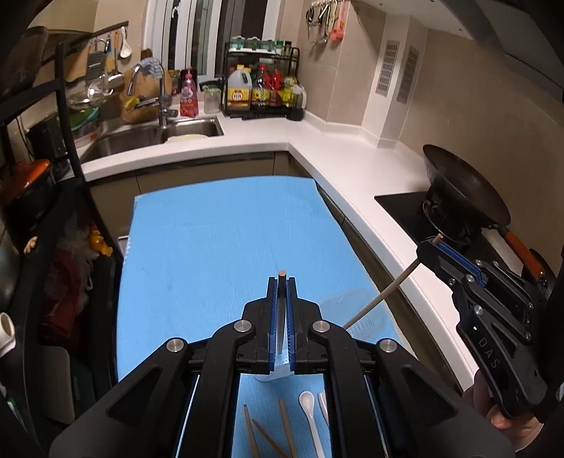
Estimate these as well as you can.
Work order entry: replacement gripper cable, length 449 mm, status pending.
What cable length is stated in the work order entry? 449 mm
At what distance from the camera does the surface at <411, 347> appear, in centimetres? Use a full sentence. The distance between the lens and the surface at <411, 347> is 34.8cm.
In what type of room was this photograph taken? A kitchen
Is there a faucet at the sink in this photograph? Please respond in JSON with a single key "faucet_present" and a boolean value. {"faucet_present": true}
How far does the camera sit from the white counter near <317, 140>, in centimetres? Use a full sentence. The white counter near <317, 140> has a depth from the camera of 84.5cm.
Which is farther from the spot the photo was taken from, the surface at <277, 105> or the blue-covered desk near <218, 239>? Use a full sentence. When the surface at <277, 105> and the blue-covered desk near <218, 239> are compared by camera distance, the farther is the surface at <277, 105>.
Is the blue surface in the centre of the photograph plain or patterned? Plain
